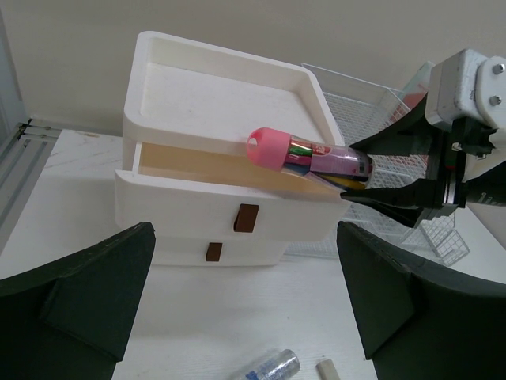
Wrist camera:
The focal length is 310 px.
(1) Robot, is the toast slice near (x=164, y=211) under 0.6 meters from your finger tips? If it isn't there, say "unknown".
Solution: unknown
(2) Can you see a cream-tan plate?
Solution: no
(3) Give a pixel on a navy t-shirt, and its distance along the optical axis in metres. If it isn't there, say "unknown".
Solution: unknown
